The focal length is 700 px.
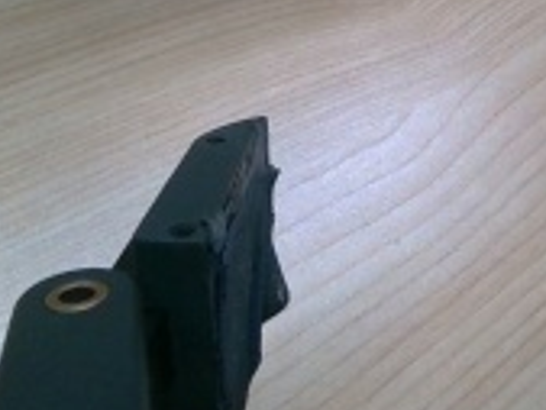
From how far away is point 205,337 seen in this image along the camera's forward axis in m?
0.080

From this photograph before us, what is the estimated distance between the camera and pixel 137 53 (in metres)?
0.195

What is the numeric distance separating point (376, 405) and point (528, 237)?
67 mm

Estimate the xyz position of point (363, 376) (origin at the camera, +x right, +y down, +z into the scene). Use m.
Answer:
(0.022, 0.042, 0.172)

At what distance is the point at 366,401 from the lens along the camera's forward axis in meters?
0.170

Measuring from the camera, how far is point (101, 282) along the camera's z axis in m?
0.077

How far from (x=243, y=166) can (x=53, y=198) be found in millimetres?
94

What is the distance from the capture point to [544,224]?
19.9 centimetres

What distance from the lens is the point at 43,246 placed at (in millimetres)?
170

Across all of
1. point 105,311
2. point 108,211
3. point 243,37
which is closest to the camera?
point 105,311

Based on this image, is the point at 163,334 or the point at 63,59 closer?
the point at 163,334

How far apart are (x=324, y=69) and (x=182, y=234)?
0.445 feet

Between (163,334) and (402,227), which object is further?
(402,227)

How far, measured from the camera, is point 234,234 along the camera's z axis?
0.282 ft

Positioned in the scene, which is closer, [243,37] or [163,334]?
[163,334]

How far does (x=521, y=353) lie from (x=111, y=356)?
143mm

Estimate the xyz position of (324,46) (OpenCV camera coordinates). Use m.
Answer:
(0.016, -0.048, 0.209)

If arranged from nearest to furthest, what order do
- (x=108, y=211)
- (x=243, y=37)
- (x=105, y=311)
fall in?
(x=105, y=311), (x=108, y=211), (x=243, y=37)

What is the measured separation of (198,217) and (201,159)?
0.017 metres

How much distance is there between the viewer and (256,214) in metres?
0.098

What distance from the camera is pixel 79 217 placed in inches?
6.86

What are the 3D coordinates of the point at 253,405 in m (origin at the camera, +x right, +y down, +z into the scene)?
(-0.004, 0.046, 0.165)

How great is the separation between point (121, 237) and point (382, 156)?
0.243ft
